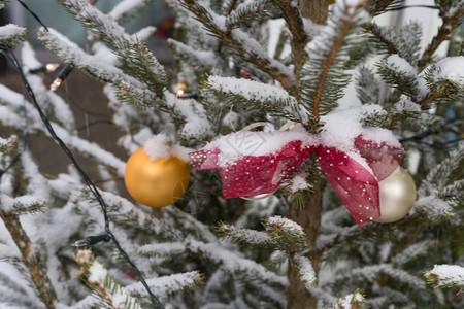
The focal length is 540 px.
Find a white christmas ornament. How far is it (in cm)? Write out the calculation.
Location: (396, 196)
Edges: (388, 222), (403, 169)
Span in the image = sqrt((403 - 388)^2 + (222 - 169)^2) = 55 px
Actual span: about 5.4 cm
Depth = focal length * actual span / span in the image = 540 * 5.4 / 55 = 53.0 cm
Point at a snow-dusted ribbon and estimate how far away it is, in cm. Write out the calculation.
Location: (290, 150)
Edges: (189, 155), (393, 169)
Span in the image = sqrt((393 - 189)^2 + (169 - 155)^2) = 204 px
Actual span: about 16.5 cm
Depth = focal length * actual span / span in the image = 540 * 16.5 / 204 = 43.7 cm
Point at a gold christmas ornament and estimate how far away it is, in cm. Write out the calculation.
Location: (156, 177)
Edges: (125, 172), (188, 183)
Span in the image = sqrt((188 - 125)^2 + (183 - 172)^2) = 64 px
Actual span: about 6.6 cm
Depth = focal length * actual span / span in the image = 540 * 6.6 / 64 = 55.7 cm
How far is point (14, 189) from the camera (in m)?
0.689
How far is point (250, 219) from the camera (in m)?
0.716
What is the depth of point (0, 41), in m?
0.474
